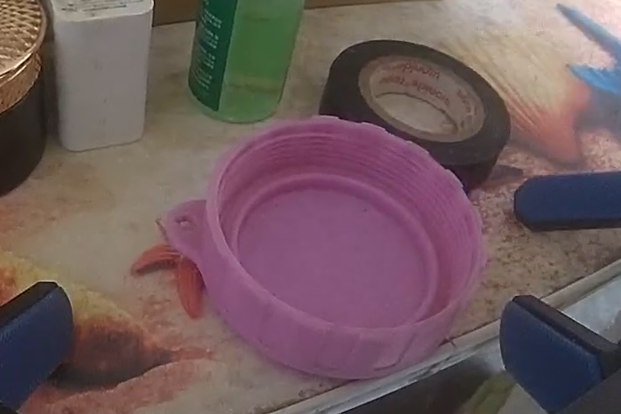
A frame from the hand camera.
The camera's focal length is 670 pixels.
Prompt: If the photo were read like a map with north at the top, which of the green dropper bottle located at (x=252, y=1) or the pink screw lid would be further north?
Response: the green dropper bottle

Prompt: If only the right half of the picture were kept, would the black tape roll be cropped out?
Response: no

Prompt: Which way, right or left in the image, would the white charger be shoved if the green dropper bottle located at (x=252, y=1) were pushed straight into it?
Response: left

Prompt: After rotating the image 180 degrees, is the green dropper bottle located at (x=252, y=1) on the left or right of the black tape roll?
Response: right

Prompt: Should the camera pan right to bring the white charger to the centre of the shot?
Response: no

